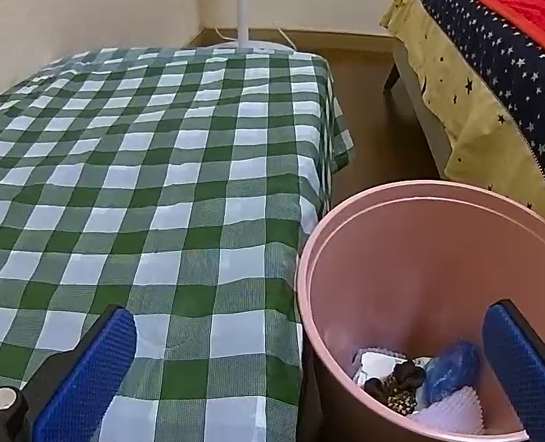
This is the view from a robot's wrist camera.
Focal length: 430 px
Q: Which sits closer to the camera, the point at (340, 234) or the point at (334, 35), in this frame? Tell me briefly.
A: The point at (340, 234), I think.
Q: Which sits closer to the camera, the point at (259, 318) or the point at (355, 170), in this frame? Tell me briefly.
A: The point at (259, 318), I think.
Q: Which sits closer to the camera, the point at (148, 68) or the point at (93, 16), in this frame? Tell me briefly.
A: The point at (148, 68), I think.
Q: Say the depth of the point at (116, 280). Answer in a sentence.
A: It's 11 inches away.
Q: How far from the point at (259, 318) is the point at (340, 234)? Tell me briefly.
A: Roughly 5 inches.
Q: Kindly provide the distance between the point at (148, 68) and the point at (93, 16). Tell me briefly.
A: Just about 14 inches.
